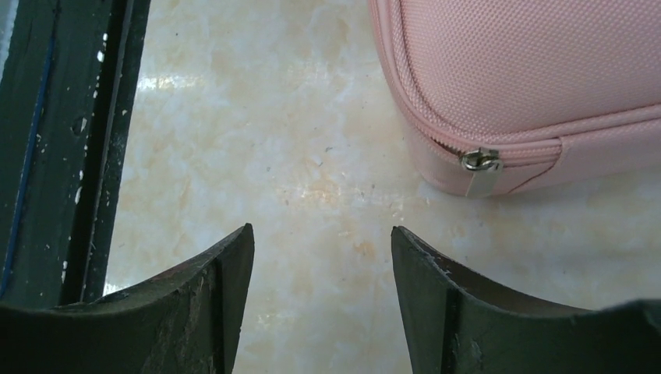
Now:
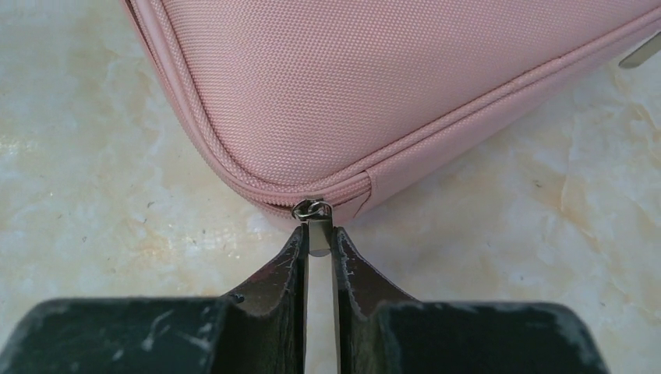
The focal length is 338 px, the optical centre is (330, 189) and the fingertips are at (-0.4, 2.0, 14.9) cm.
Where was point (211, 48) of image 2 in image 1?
out of view
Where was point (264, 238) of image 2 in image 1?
[432, 206]
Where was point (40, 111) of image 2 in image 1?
[252, 49]
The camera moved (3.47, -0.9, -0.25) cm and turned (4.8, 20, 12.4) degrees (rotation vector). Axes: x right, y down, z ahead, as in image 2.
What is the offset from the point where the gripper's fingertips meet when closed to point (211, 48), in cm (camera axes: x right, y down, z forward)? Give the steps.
In image 1: out of view, so can't triangulate
Depth ≈ 13.1 cm
Right of the camera = (x - centre x) * depth / focal length = (211 - 330) * 13.1 / 338 = -4.6 cm
Down from the camera = (y - centre y) * depth / focal length = (48 - 189) * 13.1 / 338 = -5.5 cm
Offset = (right, down, depth) - fingertips = (-4.6, -5.5, 13.1) - (-0.4, 2.0, 14.9) = (-4.2, -7.5, -1.8) cm
Would the fingertips close on that exact spot? no
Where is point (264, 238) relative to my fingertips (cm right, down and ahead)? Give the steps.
In image 1: (432, 206)
Lens distortion: small
Without the rotation = (432, 206) rotated by (-4.8, -20, -12.4) degrees = (316, 224)
Shift in x = 316 - 264 = 52 px
Pixels from centre = 316 - 330 = -14 px
Depth = (focal length * move right - pixels from centre * move ahead) / shift = (338 * 3.47 - (-14) * (-0.25)) / 52 = (1172.86 - 3.5) / 52 = 1169.36 / 52 = 22.5 cm
Right of the camera = (x - centre x) * depth / focal length = (264 - 330) * 22.5 / 338 = -4.4 cm
Down from the camera = (y - centre y) * depth / focal length = (238 - 189) * 22.5 / 338 = 3.3 cm
Offset = (right, down, depth) - fingertips = (-4.4, 3.3, 22.5) - (-0.4, 2.0, 14.9) = (-4.0, 1.3, 7.6) cm
Would the fingertips close on that exact spot? no
